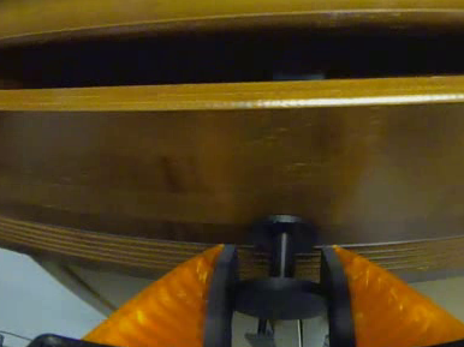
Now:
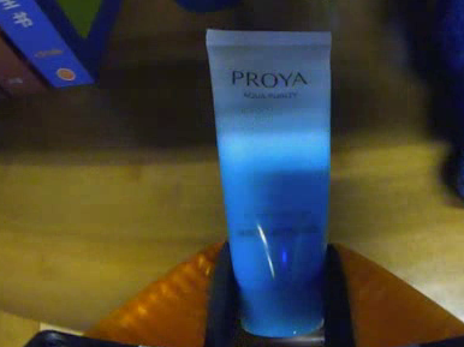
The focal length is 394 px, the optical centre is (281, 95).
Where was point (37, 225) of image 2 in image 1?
[54, 0]
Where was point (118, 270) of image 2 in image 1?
[115, 1]
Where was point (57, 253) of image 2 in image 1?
[61, 6]
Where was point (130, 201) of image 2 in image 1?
out of view
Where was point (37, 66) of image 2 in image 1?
out of view
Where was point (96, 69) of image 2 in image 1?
out of view
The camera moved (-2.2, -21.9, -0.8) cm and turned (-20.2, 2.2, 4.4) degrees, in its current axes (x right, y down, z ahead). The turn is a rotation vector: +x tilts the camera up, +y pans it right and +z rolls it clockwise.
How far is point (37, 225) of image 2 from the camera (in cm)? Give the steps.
Same point in image 1: (54, 0)
Lens distortion: too large to triangulate
Depth by eye ≈ 18.8 cm
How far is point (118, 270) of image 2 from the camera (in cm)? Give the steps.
Same point in image 1: (115, 1)
Lens distortion: too large to triangulate
Depth by eye ≈ 17.1 cm
